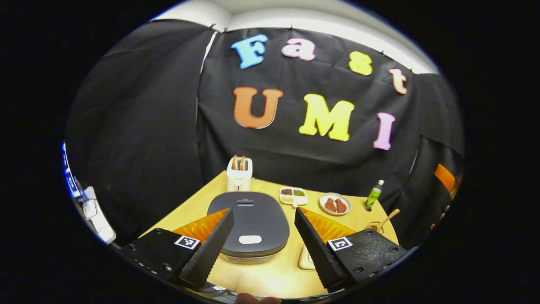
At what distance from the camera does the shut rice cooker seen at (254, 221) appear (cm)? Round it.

It's 30 cm away.

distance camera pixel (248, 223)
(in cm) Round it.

Pixel (248, 223) sits about 29 cm away.

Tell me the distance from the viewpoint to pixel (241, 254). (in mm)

Approximately 210 mm.

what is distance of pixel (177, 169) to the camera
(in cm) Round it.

76 cm.

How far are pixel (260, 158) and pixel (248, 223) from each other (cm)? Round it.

It comes to 61 cm.

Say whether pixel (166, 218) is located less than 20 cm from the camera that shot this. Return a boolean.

false

